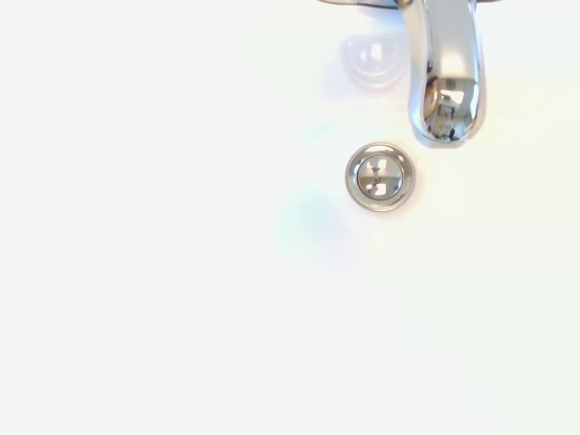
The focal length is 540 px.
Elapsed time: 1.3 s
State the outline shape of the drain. Round
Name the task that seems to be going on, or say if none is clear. No clear task visible
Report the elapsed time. The elapsed time is 1.3 s.
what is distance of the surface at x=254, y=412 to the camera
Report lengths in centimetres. About 45.6 centimetres
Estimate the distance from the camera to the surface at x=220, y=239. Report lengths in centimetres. About 47.4 centimetres
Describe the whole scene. A bright white sink or basin fills most of the view. A shiny chrome faucet reaches in from the top, and a round metal drain sits near its tip. The rest of the surface looks empty and washed out by light.
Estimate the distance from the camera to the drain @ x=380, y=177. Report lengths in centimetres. About 46.4 centimetres
